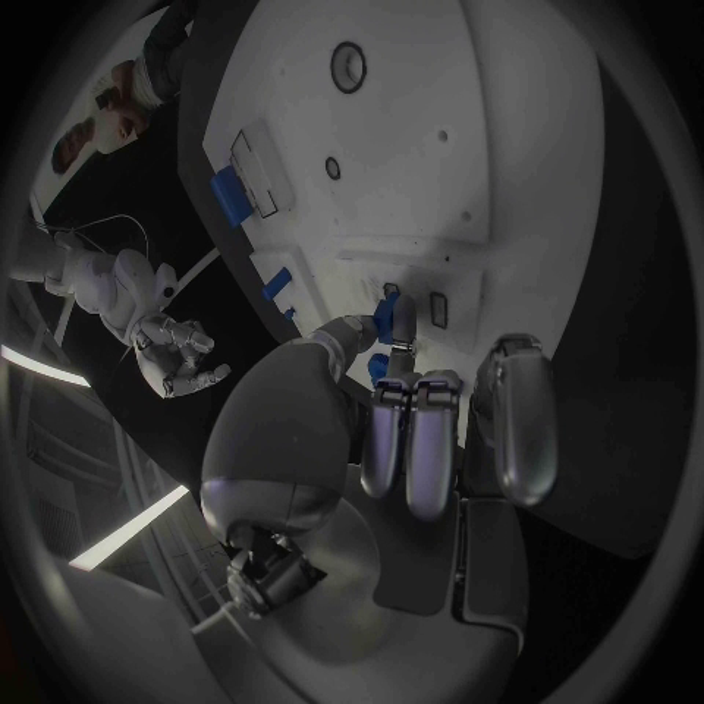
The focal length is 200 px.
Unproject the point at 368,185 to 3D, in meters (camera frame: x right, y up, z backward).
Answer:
(0.008, 0.077, -0.099)

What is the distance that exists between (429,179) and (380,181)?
2.8 cm

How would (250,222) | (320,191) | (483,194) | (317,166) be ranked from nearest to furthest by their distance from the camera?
(483,194) < (317,166) < (320,191) < (250,222)

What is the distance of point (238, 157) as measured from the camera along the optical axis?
0.432 ft

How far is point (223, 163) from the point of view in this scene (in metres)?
0.18

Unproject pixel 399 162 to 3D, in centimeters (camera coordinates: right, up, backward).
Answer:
(2.2, 7.5, -7.9)

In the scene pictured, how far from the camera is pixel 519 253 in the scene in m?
0.07

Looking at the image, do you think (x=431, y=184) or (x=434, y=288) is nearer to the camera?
(x=431, y=184)

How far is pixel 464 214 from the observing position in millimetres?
76

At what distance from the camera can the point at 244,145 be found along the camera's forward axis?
4.55 inches

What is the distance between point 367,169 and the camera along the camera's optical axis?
93 mm

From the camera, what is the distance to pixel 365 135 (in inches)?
3.13

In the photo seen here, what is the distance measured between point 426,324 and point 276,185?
15.5 centimetres

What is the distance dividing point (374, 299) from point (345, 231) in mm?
51

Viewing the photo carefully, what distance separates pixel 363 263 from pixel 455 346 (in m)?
0.08

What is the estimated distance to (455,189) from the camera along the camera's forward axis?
0.07 metres

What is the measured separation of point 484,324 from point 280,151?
190 millimetres

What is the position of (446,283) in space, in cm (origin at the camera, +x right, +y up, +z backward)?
(5.4, 3.2, -10.7)

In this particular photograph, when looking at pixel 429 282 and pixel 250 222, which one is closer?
pixel 429 282

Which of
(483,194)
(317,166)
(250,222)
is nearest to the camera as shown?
(483,194)

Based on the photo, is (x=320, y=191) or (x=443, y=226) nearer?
(x=443, y=226)

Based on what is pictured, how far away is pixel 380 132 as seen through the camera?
7.4 centimetres

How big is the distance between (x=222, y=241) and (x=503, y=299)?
58.4 centimetres
